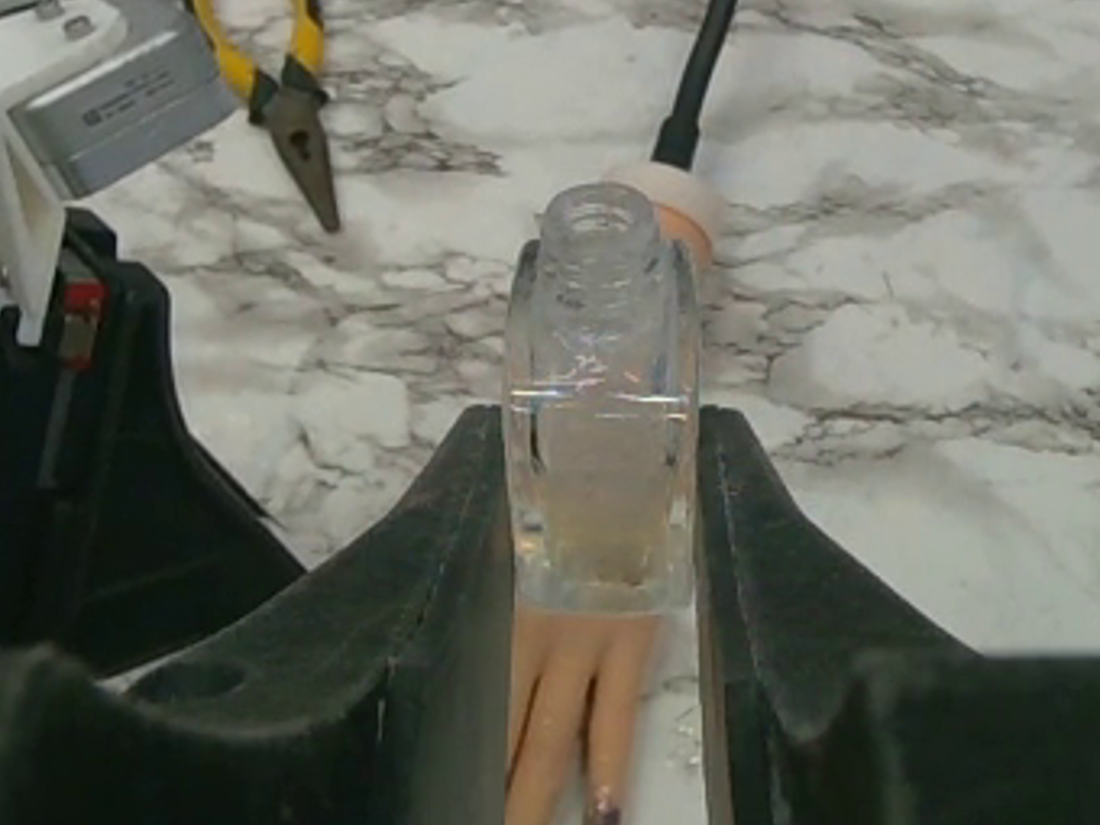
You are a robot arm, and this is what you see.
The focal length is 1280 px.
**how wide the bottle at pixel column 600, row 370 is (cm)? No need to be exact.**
2 cm

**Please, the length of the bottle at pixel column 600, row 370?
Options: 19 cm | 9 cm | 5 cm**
5 cm

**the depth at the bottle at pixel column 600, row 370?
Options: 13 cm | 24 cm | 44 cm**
13 cm

